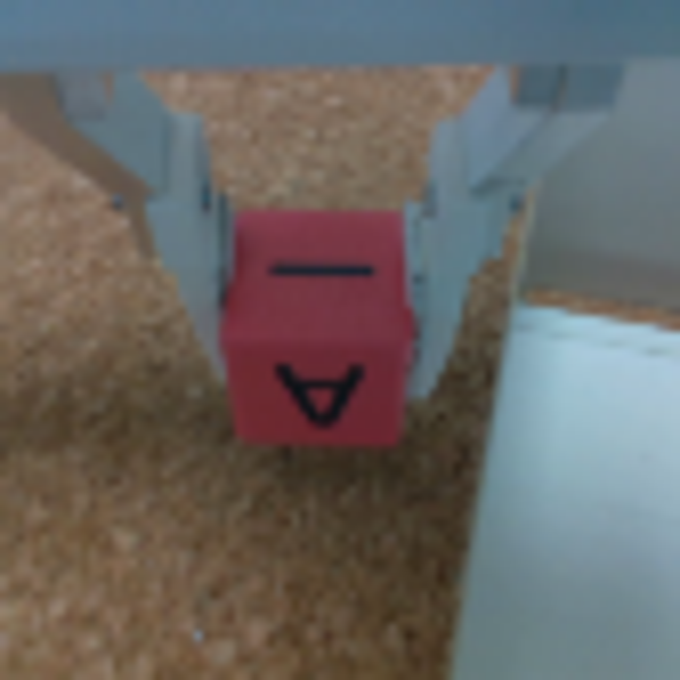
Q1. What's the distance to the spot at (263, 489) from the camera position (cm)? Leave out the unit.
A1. 19.5

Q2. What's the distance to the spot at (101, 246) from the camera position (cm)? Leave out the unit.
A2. 24.0

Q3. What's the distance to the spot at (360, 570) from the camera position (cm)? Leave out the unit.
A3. 18.4

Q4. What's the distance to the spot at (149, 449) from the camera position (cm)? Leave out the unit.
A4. 20.1

